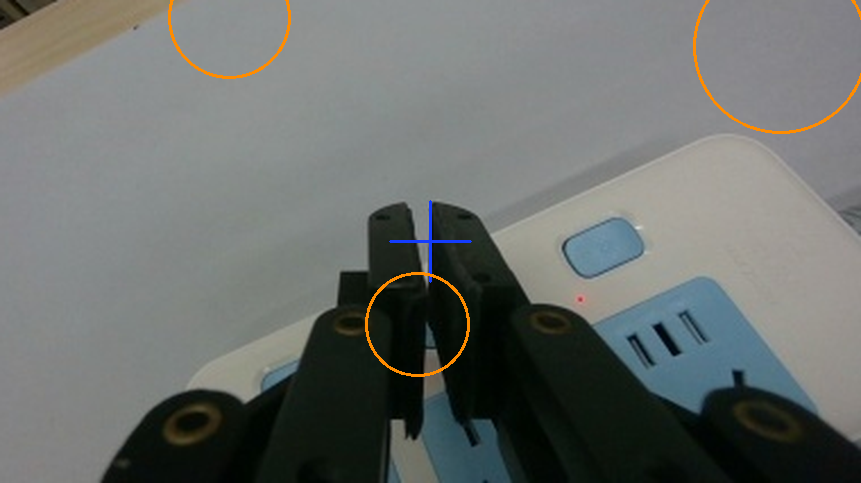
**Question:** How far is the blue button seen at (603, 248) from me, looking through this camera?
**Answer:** About 122 millimetres

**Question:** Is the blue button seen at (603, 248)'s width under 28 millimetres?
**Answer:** Yes

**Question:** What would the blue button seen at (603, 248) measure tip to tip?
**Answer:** About 19 millimetres

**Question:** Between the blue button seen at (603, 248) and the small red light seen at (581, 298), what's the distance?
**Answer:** About 14 millimetres

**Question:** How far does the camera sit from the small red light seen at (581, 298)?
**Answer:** About 118 millimetres

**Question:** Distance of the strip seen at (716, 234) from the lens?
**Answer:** About 118 millimetres

